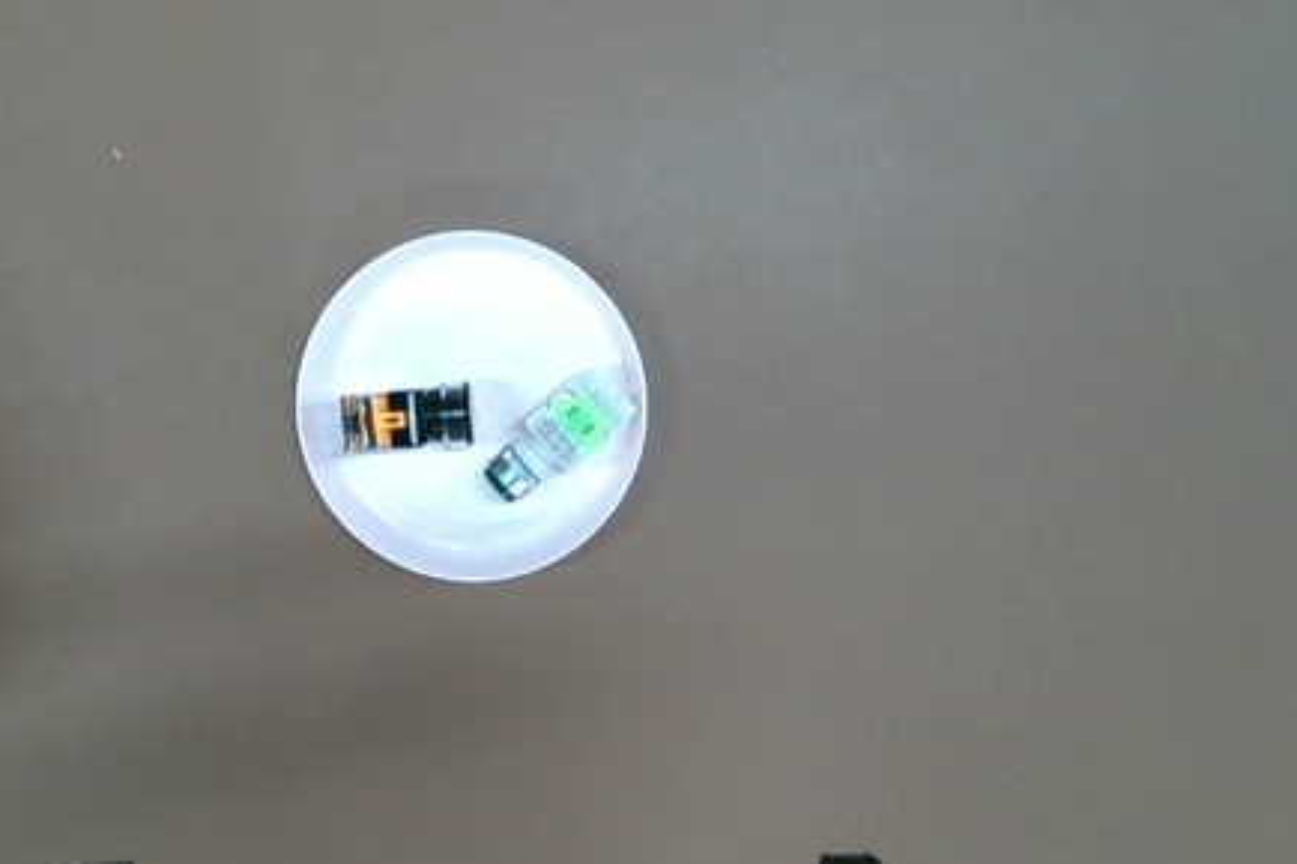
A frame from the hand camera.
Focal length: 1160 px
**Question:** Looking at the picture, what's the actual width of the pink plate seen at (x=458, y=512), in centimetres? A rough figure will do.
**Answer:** ~18 cm.

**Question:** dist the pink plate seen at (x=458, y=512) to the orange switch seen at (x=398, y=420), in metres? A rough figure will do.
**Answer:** ~0.06 m.

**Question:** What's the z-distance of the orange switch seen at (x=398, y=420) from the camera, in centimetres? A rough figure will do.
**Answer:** ~60 cm.

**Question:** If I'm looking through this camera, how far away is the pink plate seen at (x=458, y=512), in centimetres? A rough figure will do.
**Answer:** ~62 cm.

